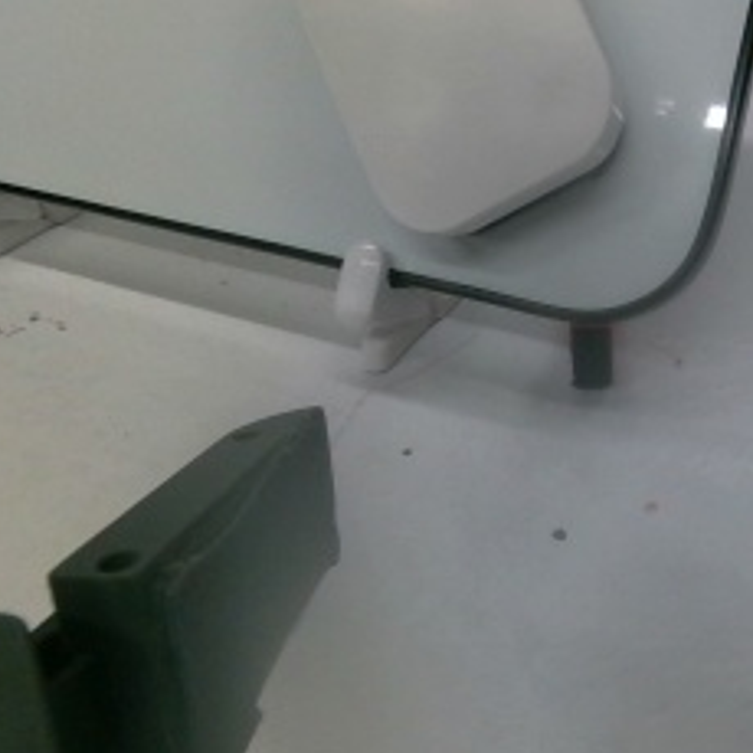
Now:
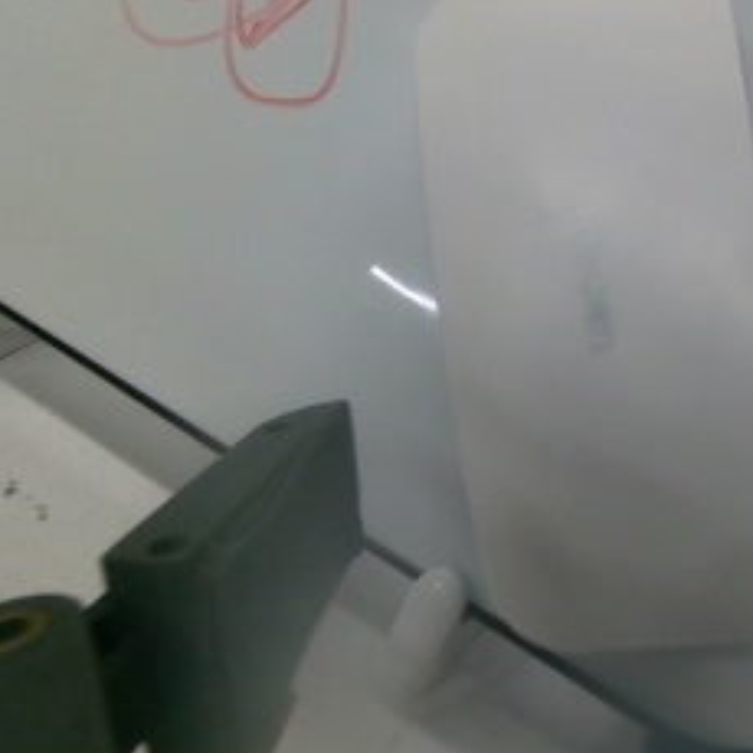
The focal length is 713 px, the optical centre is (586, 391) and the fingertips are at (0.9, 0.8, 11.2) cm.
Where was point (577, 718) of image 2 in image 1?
[520, 363]
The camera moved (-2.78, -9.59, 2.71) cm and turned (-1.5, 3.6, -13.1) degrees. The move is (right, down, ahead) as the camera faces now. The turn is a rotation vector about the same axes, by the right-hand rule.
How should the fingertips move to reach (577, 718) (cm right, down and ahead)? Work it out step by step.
In image 1: (520, 363)
Lens distortion: small
Without the rotation = (520, 363) rotated by (1.5, -3.6, 13.1) degrees = (485, 325)
Disparity in y = 325 - 718 = -393 px
Pixels from centre = 325 - 391 = -66 px
Depth = (focal length * move down - pixels from centre * move ahead) / disparity = (713 * (-9.59) - (-66) * 2.71) / (-393) = (-6837.67 - (-178.86)) / (-393) = -6658.81 / (-393) = 16.9 cm
Right of the camera = (x - centre x) * depth / focal length = (577 - 586) * 16.9 / 713 = -0.2 cm
Down from the camera = (y - centre y) * depth / focal length = (718 - 391) * 16.9 / 713 = 7.8 cm
From the fingertips = (right, down, depth) - fingertips = (-0.2, 7.8, 16.9) - (0.9, 0.8, 11.2) = (-1.1, 7.0, 5.7) cm
Is that point where the fingertips would close? no
